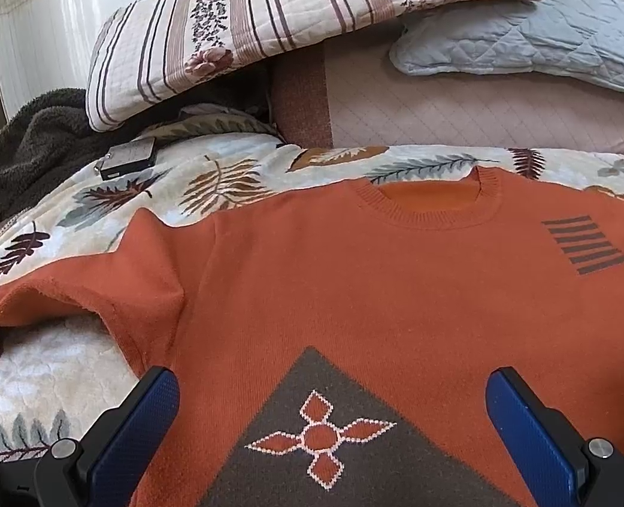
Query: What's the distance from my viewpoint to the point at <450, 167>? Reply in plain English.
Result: It's about 45.2 cm away.
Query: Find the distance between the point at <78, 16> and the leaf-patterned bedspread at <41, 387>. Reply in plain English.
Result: It's about 110.4 cm.
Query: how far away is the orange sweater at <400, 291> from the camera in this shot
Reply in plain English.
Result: Roughly 25.8 cm from the viewpoint.
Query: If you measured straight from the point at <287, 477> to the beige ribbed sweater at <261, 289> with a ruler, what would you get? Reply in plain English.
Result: I don't see a beige ribbed sweater.
